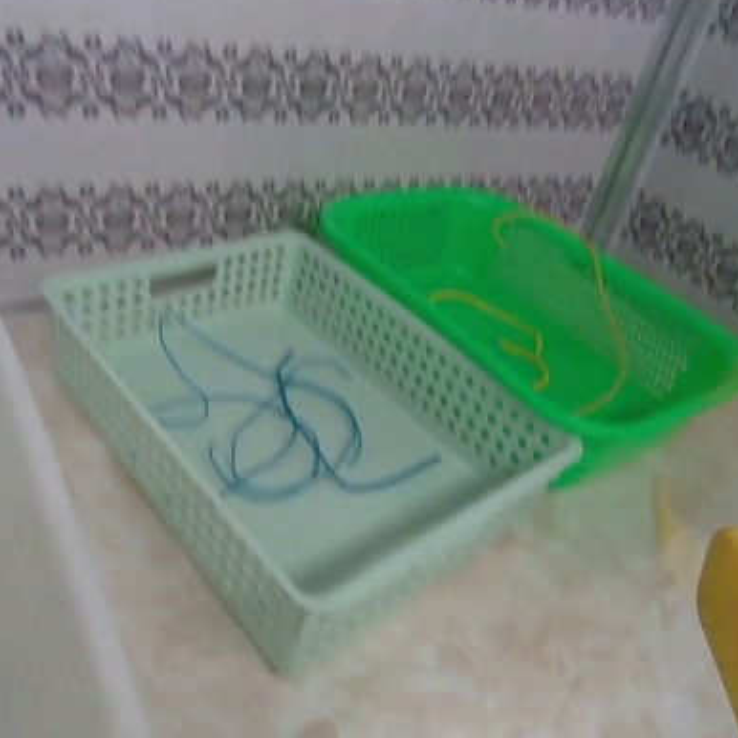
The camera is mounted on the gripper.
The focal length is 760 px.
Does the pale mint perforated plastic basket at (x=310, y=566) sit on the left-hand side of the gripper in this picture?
Yes.

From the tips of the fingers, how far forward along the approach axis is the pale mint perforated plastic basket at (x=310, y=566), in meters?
0.288 meters forward.

